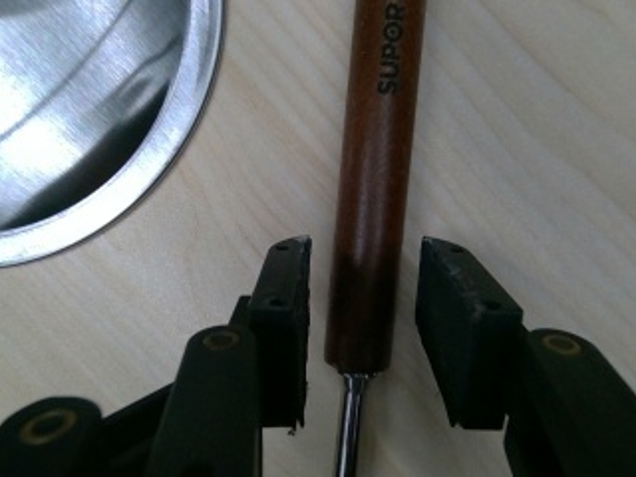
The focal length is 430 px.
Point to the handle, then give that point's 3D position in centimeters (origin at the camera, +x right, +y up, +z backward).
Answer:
[376,150], at (1.2, 1.8, -9.0)

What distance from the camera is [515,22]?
0.119 meters

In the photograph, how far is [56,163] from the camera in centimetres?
12.1

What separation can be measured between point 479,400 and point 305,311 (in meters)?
0.035

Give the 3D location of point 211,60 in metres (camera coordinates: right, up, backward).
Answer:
(-0.029, 0.049, -0.120)

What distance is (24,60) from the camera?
0.119 meters

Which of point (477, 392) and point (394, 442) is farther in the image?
point (394, 442)

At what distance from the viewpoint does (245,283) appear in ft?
0.403

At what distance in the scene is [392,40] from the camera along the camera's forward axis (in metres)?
0.088

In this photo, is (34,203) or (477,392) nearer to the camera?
(477,392)

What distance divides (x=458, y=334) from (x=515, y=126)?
0.239ft

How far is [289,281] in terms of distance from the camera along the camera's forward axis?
78mm

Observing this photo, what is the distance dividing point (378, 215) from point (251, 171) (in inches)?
1.84

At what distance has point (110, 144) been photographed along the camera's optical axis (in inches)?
4.74

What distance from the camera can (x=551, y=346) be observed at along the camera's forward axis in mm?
64

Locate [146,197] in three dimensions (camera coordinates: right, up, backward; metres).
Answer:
(-0.049, 0.012, -0.123)

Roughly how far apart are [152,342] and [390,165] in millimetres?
84

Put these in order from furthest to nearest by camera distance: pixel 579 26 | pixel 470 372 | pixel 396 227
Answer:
pixel 579 26 > pixel 396 227 > pixel 470 372
